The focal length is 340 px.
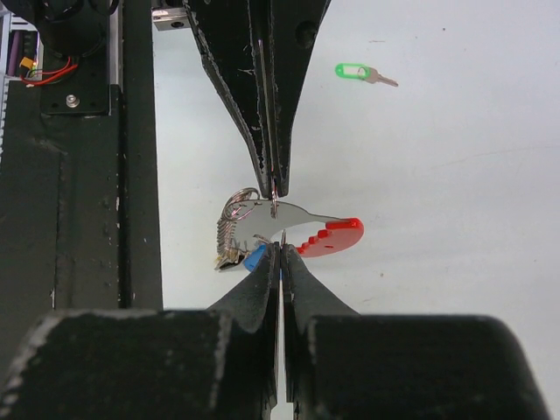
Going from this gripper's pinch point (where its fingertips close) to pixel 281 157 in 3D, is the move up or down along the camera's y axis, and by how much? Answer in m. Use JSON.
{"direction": "up", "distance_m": 0.042}

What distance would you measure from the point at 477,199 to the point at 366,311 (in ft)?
0.716

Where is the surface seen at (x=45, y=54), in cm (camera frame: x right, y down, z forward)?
(-28.2, -18.6, 40.0)

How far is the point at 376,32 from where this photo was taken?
0.504 meters

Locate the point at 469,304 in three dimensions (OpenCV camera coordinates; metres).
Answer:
(0.223, 0.112, 0.408)

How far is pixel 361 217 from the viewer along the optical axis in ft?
1.369

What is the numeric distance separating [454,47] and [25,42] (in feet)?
1.922

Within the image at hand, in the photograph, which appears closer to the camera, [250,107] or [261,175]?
[250,107]

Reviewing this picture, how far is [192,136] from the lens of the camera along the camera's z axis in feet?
1.353

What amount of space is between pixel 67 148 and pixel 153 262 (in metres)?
0.162

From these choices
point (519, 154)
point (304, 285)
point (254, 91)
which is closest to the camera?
point (304, 285)

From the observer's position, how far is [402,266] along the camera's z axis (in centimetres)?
40.8

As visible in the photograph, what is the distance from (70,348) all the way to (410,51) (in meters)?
0.576

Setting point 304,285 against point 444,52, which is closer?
point 304,285

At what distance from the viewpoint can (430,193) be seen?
0.443 m

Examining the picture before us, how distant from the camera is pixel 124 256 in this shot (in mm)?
365

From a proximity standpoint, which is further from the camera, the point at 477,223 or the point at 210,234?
the point at 477,223

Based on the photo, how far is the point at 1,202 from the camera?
352 mm

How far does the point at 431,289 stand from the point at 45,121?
48.8 cm

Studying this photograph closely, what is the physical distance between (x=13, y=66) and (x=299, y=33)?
17.12 inches

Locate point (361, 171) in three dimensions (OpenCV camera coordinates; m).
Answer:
(0.099, -0.052, 0.436)

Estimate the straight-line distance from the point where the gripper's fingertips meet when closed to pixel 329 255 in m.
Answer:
0.256

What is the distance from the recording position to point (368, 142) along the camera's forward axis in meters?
0.450

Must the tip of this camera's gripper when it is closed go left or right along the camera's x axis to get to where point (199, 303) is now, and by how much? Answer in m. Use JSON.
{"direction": "left", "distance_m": 0.088}

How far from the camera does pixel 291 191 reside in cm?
41.3

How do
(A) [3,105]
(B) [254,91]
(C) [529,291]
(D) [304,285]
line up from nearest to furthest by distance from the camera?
(D) [304,285]
(B) [254,91]
(A) [3,105]
(C) [529,291]

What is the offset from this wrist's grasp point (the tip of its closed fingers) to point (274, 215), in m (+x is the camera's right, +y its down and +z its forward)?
(-0.004, -0.015, 0.041)
